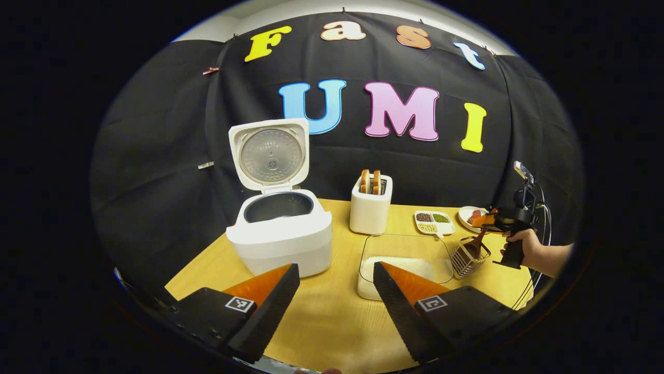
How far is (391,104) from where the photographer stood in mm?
610

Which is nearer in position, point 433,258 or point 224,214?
point 433,258

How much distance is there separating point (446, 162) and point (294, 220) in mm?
742

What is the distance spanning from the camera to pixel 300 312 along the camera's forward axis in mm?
270

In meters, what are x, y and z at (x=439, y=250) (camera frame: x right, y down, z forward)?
(0.344, 0.218, 0.425)

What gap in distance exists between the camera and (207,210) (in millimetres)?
806

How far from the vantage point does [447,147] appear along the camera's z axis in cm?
62.5

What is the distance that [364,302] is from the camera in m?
0.296

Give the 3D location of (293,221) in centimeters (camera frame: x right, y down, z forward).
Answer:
(-7.7, 6.7, 31.0)

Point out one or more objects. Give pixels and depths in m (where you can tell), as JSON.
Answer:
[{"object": "holder", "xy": [469, 256]}, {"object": "wooden table", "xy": [332, 311], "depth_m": 0.278}, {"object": "white rice cooker", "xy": [280, 236], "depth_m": 0.276}]

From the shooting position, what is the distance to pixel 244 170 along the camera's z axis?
1.547 feet

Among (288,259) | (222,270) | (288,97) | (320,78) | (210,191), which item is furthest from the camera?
(210,191)

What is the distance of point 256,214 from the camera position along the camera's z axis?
0.474m

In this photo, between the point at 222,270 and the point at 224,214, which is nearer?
the point at 222,270

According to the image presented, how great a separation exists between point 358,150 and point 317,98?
34.6cm

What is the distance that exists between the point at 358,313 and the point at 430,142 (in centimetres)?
77.7

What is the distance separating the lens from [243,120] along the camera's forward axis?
28.76 inches

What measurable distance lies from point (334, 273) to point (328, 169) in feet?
1.755
